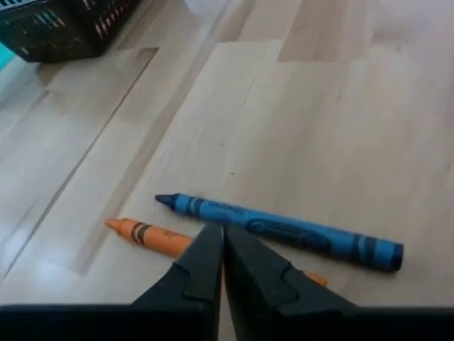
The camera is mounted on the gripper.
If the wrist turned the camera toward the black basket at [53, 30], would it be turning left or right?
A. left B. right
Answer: A. left
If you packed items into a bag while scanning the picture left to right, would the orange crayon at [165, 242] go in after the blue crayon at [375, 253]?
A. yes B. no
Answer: B. no
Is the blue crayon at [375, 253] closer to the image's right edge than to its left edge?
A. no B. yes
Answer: B. yes
